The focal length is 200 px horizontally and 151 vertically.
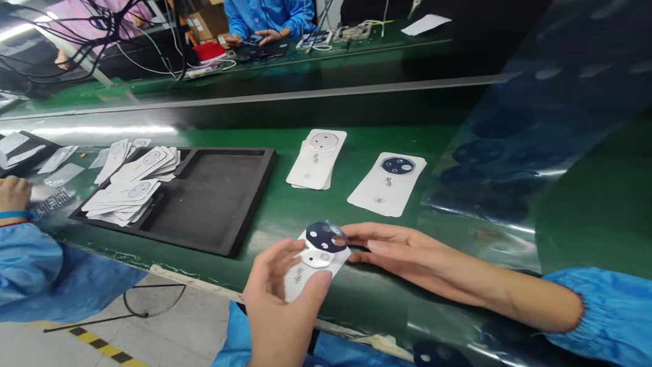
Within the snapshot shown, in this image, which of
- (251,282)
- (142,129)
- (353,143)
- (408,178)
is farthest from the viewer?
(142,129)

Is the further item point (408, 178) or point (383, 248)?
point (408, 178)

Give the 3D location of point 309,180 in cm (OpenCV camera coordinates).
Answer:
(-3.3, -0.8, 38.6)

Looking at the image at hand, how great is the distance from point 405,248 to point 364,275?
11.4 cm

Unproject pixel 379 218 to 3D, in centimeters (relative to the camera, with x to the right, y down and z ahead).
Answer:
(8.0, 7.4, 35.5)

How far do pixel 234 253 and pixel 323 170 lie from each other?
252mm

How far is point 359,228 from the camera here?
0.792ft

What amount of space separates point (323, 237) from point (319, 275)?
5.6 centimetres

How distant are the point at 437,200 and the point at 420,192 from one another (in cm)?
2.7

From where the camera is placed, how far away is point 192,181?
39.6cm

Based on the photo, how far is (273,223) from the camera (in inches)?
13.41

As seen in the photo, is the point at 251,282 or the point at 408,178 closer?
the point at 251,282

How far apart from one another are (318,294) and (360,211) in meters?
0.201

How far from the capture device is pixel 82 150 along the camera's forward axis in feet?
1.673

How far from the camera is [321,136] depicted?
42.0 cm

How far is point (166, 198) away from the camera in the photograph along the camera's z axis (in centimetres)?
36.5

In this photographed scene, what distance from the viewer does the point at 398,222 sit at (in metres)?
0.352

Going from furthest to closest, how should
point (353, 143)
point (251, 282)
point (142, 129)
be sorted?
1. point (142, 129)
2. point (353, 143)
3. point (251, 282)

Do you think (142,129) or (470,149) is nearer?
(470,149)

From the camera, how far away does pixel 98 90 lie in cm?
92.9

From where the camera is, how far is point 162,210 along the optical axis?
342 mm

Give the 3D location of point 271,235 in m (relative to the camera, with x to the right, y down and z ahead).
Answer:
(-0.092, 0.118, 0.324)

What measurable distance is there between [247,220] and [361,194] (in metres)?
0.211
